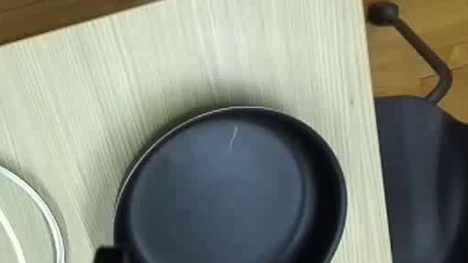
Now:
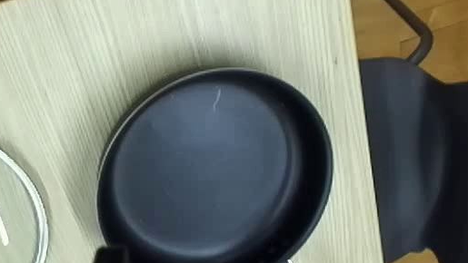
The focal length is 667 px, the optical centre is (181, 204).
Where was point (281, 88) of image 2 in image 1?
[296, 127]
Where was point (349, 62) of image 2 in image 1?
[365, 102]
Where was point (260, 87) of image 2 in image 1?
[276, 125]
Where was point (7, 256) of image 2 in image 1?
out of view
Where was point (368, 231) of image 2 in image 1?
out of view
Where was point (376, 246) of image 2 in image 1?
out of view
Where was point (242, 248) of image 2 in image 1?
out of view
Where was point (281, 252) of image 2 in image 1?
out of view
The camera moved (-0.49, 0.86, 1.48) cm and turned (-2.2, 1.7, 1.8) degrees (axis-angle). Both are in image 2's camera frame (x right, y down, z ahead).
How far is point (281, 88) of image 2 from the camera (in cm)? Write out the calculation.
Same point in image 1: (296, 127)
Lens distortion: small
Without the rotation = (296, 127) rotated by (2.2, -1.7, -1.8) degrees = (273, 98)
Disparity in y = 98 - 88 = 10 px
Pixels from centre = 98 - 204 = -106 px
Depth = (focal length × move down - pixels from centre × move ahead) / disparity = (667 × 0.86 - (-106) × 1.48) / 10 = (573.62 - (-156.88)) / 10 = 730.5 / 10 = 73.0 cm
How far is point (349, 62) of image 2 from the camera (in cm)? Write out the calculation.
Same point in image 1: (365, 102)
Lens distortion: small
Without the rotation = (365, 102) rotated by (2.2, -1.7, -1.8) degrees = (341, 71)
Disparity in y = 71 - 62 = 9 px, too small to triangulate
Estimated depth ≈ 79.3 cm
